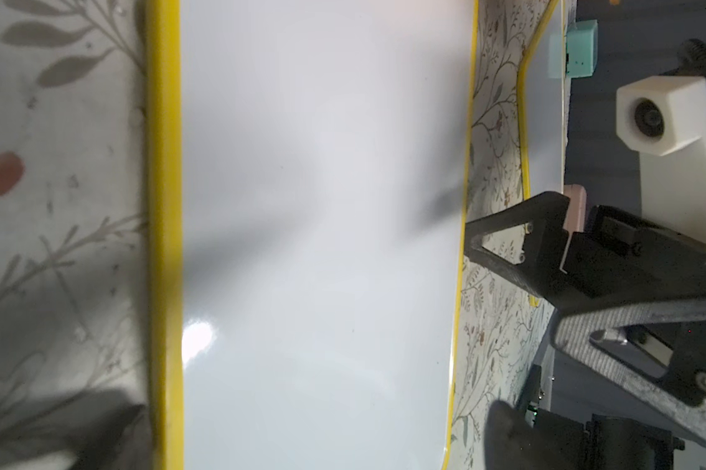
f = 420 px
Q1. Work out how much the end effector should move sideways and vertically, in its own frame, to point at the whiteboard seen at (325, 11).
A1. Right by 4 millimeters and up by 74 millimeters.

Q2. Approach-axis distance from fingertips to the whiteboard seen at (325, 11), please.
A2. 86 millimeters.

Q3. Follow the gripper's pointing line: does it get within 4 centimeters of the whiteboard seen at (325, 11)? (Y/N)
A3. N.

